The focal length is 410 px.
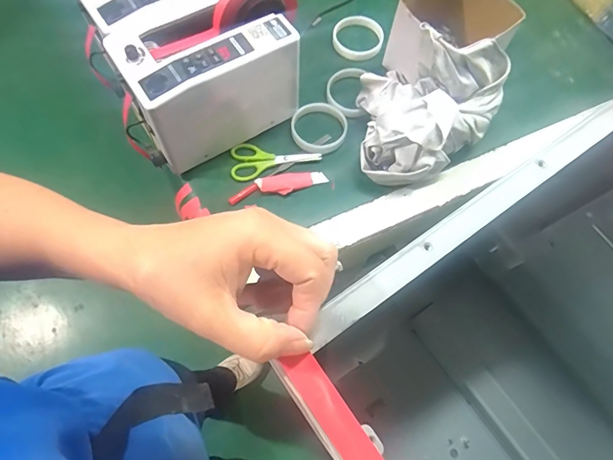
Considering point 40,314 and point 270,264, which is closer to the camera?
point 270,264

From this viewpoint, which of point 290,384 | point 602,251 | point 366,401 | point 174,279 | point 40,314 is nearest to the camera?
point 174,279

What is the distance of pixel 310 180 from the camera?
59.2 centimetres

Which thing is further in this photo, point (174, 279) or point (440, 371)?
point (440, 371)

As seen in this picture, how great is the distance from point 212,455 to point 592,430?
856mm

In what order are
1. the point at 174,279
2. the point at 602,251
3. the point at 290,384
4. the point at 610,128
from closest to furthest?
the point at 174,279, the point at 290,384, the point at 610,128, the point at 602,251

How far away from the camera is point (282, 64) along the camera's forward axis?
0.531 metres

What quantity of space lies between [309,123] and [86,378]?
44.7 centimetres

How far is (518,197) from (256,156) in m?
0.412

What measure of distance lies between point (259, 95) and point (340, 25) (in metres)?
0.239

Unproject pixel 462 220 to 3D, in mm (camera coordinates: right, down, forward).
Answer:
(90, -5, 236)

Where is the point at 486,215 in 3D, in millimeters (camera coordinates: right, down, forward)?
(104, -8, 238)

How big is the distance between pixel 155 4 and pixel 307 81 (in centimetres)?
23.5

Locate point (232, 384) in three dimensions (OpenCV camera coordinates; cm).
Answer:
(-20.5, 43.0, 113.8)

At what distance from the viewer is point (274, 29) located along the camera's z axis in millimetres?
511

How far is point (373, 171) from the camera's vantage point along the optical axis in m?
0.569

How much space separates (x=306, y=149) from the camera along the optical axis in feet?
2.005

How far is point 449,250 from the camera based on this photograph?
23.1cm

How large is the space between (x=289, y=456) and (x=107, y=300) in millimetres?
719

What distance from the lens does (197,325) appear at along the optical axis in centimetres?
18.0

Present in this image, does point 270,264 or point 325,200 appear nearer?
point 270,264

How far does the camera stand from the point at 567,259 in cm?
40.8

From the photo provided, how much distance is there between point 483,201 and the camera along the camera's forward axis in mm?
240
